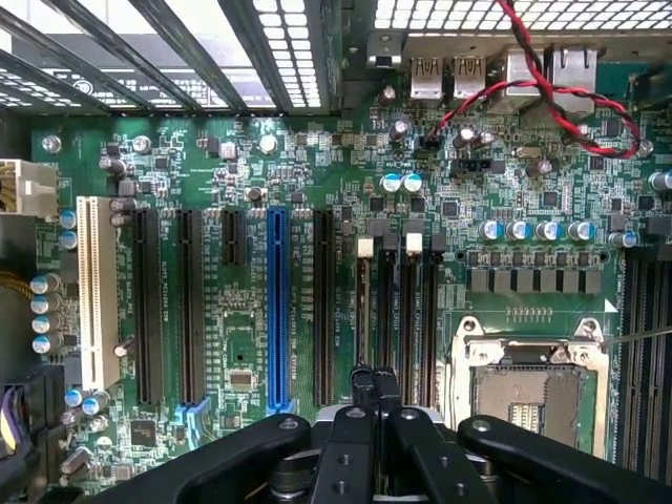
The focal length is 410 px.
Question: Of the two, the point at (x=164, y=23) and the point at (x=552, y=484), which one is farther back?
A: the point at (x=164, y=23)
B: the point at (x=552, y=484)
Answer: A

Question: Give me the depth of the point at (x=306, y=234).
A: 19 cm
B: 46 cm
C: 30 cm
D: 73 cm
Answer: A

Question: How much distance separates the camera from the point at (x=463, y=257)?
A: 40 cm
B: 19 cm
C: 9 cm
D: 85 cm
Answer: B

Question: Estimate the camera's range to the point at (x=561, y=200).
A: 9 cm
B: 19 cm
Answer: B

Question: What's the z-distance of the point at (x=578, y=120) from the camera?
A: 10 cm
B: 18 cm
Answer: B

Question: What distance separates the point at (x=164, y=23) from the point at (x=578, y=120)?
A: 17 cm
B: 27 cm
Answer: A

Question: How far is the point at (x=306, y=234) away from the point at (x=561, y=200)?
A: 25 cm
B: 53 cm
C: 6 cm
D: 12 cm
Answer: D

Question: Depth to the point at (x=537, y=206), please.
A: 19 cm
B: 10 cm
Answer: A

